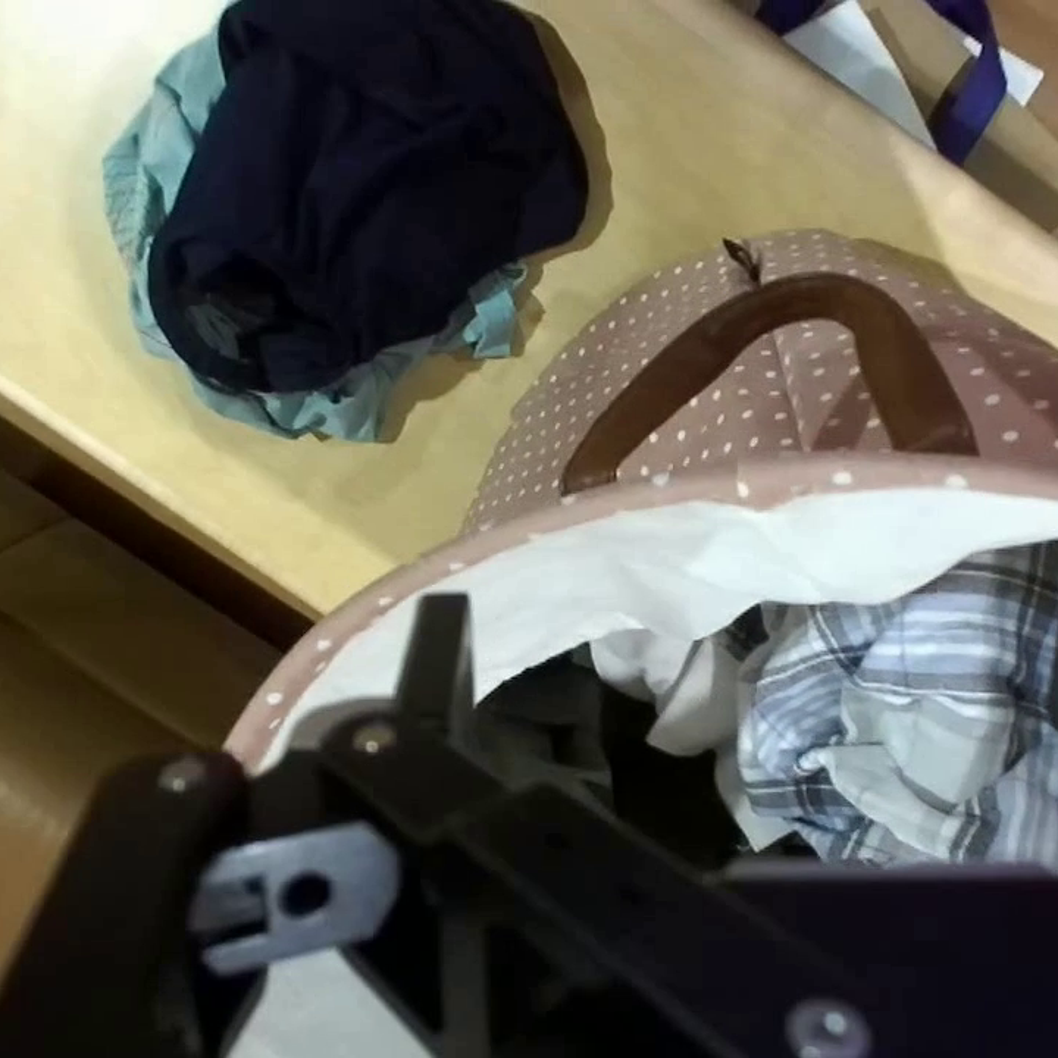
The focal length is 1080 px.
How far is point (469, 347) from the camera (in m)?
0.66
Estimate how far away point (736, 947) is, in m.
0.08
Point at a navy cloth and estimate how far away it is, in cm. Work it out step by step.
Location: (387, 193)
Opposite edges: (178, 196), (585, 196)
Apparent size = 585 - 178 = 407 px
Physical size ≈ 22.5 cm
Depth = focal length · physical size / apparent size = 1080 · 22.5 / 407 = 59.7 cm
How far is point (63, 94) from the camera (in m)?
0.72
